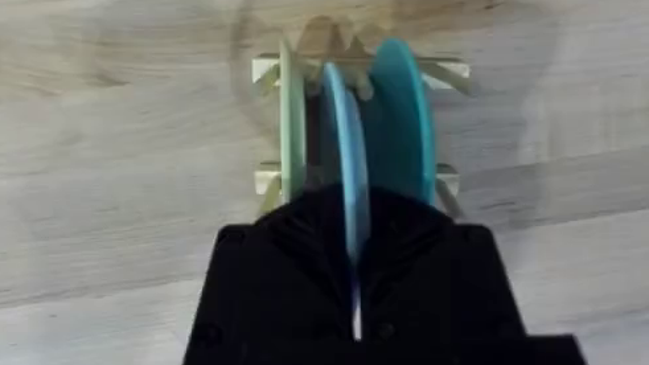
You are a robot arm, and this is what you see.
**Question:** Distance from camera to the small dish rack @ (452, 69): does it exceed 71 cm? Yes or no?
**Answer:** no

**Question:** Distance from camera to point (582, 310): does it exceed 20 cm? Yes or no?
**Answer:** yes

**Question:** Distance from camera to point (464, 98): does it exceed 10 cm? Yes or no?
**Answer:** yes

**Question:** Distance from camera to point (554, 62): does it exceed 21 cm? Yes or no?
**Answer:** yes

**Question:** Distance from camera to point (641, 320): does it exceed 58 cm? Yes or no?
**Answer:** no

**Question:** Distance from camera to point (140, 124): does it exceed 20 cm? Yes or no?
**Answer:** yes

